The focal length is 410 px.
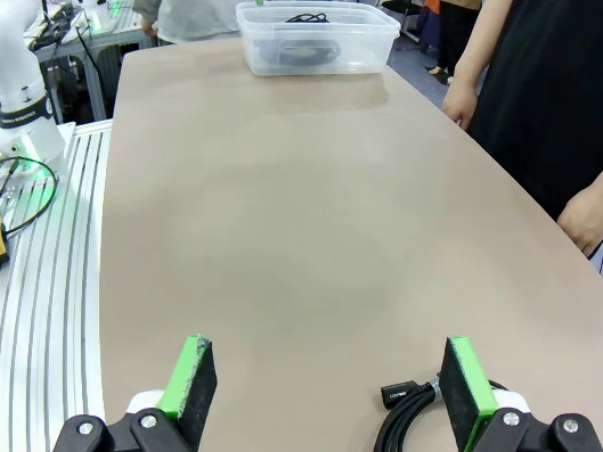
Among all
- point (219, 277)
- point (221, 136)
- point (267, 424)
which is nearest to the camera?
point (267, 424)

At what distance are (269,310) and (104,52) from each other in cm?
202.3

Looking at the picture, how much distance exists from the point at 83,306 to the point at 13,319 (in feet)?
0.42

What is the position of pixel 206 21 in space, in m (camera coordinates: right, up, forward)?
(-0.280, 0.605, 1.093)

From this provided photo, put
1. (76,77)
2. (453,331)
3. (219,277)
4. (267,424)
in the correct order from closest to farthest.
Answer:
(267,424) → (453,331) → (219,277) → (76,77)

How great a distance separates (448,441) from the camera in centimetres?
30.1

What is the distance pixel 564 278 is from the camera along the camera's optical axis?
44.3cm

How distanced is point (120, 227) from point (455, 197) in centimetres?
44.4

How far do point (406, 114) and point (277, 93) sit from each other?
24.2 cm

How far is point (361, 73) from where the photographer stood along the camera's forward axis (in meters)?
0.85

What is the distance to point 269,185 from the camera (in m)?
0.54

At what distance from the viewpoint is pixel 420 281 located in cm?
43.2

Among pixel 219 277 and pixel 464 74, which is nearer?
pixel 219 277

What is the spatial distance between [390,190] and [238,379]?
32.7cm

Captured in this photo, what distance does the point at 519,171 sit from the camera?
692mm

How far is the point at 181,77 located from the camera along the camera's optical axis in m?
0.80

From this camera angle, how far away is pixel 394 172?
581 mm

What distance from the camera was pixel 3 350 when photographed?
18.90 inches

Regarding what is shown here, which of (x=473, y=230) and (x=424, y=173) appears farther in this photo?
(x=424, y=173)

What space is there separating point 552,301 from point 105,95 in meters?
2.15

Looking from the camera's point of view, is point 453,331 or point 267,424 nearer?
point 267,424

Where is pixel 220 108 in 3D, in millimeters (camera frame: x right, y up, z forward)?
(-143, 207, 700)

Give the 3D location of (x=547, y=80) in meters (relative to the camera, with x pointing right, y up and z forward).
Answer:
(0.412, 0.252, 0.581)
